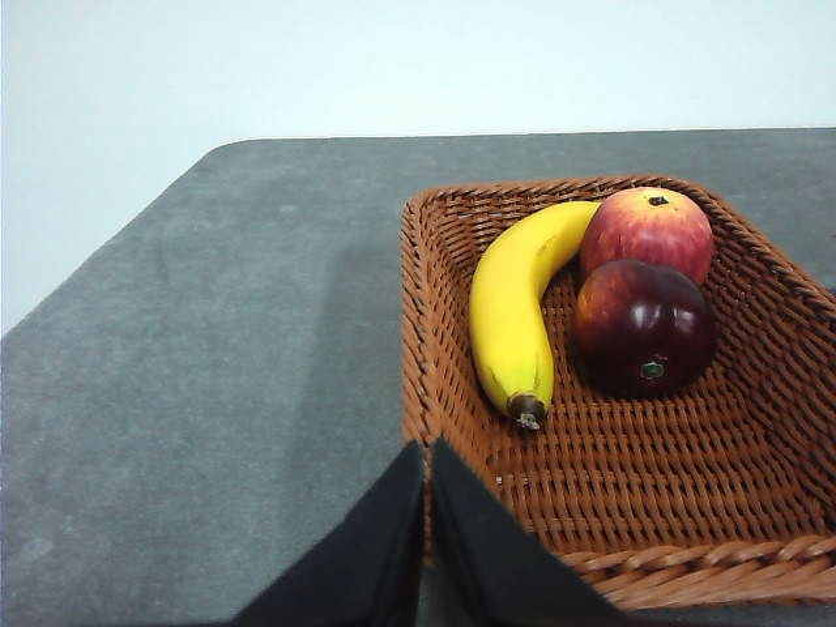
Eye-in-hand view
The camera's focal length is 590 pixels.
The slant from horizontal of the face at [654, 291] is 23°.
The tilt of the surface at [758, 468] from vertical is 89°.
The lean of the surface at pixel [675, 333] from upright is 29°.
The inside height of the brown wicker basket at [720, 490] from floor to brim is 5.5 centimetres.
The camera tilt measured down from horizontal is 33°.
